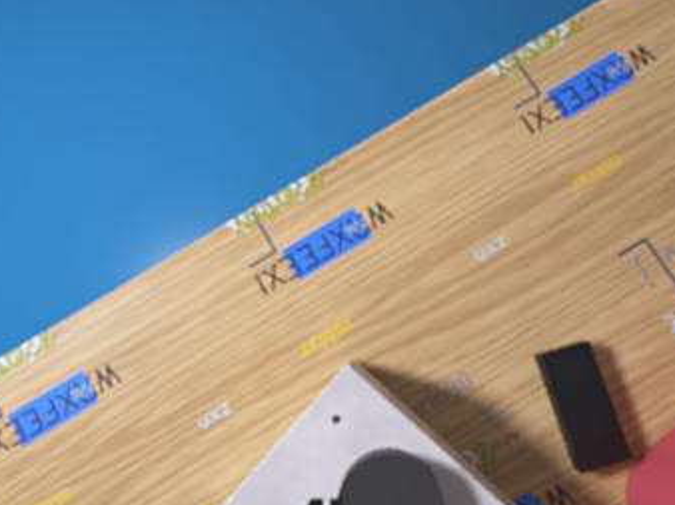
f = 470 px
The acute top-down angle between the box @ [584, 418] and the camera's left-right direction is 74 degrees.
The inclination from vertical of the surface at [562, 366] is 90 degrees.
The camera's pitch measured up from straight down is 12 degrees.
